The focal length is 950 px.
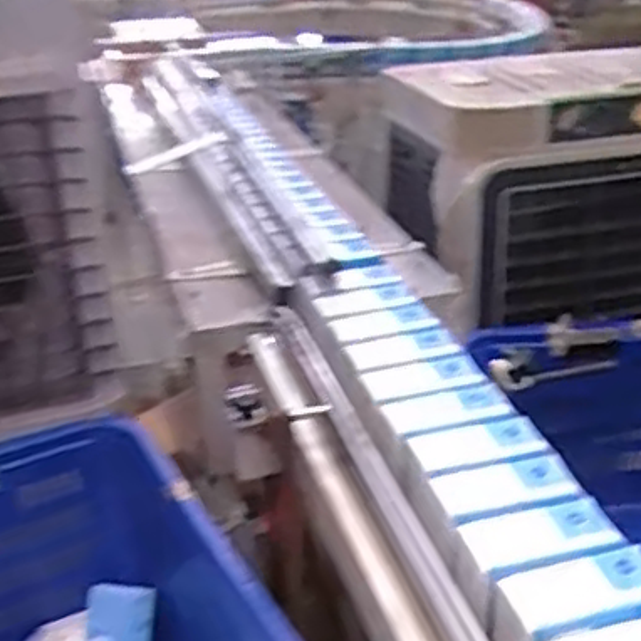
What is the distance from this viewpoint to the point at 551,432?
172.7 centimetres

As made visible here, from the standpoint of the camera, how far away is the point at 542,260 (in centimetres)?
163.4

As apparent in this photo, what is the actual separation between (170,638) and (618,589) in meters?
0.80

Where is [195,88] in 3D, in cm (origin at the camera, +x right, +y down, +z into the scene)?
(-28.6, -53.4, 219.8)

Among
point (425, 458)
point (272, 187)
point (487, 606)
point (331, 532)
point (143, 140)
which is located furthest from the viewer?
point (143, 140)

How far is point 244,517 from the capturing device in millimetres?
1430

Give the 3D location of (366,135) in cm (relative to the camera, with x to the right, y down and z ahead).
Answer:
(13.7, -54.7, 279.1)

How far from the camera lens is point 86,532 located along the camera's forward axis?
138.3cm

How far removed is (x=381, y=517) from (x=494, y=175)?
33.41 inches

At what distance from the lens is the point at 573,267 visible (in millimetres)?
1662

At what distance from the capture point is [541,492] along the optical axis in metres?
0.80

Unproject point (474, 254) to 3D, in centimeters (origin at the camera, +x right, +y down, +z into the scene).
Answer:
(26.1, -11.3, 159.7)

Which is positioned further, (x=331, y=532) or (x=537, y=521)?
(x=331, y=532)

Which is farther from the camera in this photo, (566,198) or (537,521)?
(566,198)

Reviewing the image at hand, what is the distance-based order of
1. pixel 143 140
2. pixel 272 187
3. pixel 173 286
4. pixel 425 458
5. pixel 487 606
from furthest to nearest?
pixel 143 140
pixel 272 187
pixel 173 286
pixel 425 458
pixel 487 606

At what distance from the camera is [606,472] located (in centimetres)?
171.8

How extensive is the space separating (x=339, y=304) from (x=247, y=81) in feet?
5.12

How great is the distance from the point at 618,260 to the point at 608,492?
43.1 cm

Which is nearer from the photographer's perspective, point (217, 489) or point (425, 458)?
point (425, 458)

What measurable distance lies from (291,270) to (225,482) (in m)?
0.37

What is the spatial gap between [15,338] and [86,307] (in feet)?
0.39

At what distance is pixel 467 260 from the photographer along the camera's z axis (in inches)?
62.99

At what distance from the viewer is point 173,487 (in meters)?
1.20
